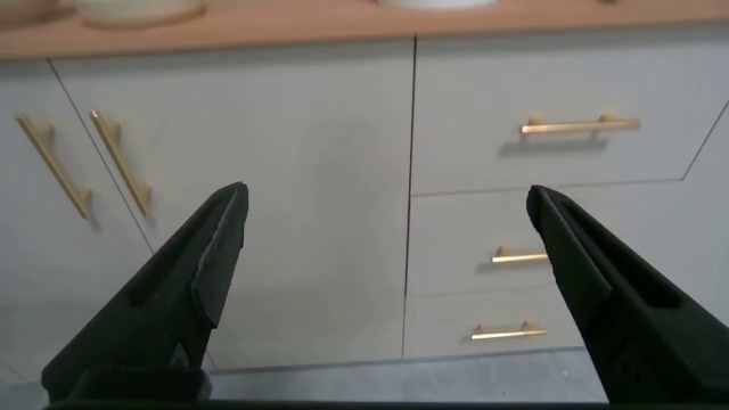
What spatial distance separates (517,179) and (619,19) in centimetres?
20.3

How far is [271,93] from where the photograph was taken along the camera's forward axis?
41.1 centimetres

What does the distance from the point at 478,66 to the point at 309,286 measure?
1.332 ft

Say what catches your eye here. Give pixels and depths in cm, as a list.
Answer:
- drawer fronts (548, 124): 45.4 cm

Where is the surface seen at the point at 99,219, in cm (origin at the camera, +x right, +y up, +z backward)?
(-36.5, -2.0, -51.1)

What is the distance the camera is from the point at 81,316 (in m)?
0.648

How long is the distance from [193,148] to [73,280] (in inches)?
13.64

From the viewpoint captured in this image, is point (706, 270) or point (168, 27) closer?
point (168, 27)

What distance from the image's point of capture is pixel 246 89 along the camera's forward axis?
0.406 metres

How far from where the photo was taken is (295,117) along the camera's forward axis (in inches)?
16.90

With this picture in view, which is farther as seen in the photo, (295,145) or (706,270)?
(706,270)

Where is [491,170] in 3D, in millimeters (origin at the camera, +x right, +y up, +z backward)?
(165, 45, -488)

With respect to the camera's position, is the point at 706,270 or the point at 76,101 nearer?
the point at 76,101

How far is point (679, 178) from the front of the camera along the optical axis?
0.520m

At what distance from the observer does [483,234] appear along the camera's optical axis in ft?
1.814

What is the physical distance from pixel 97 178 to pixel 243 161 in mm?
189

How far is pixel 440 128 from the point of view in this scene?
44.7 centimetres

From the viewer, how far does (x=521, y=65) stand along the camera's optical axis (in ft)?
1.337
